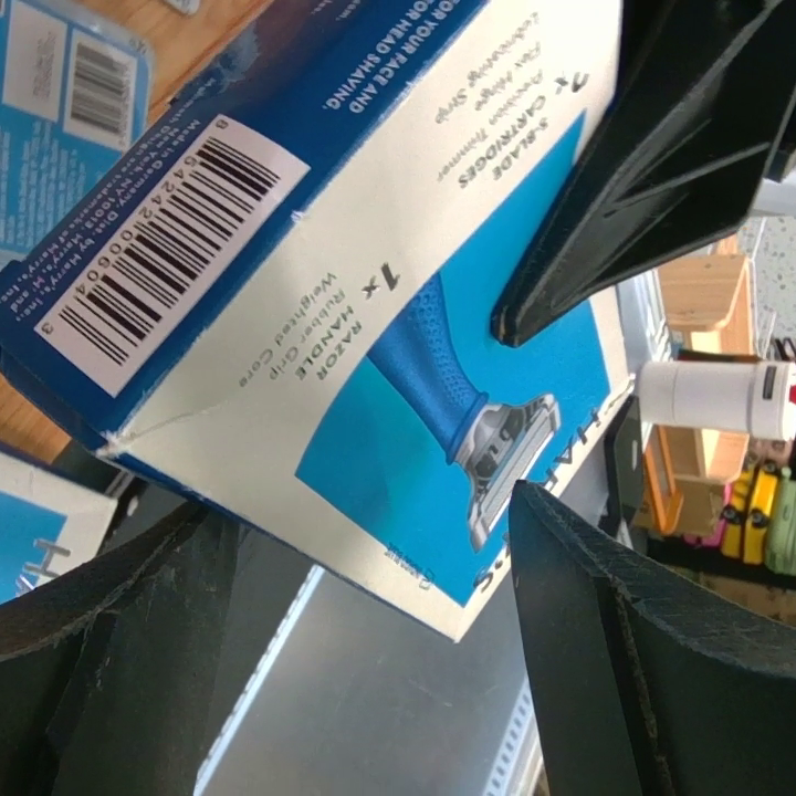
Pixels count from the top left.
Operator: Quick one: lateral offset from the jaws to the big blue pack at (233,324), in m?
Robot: 0.021 m left to line up with the big blue pack at (233,324).
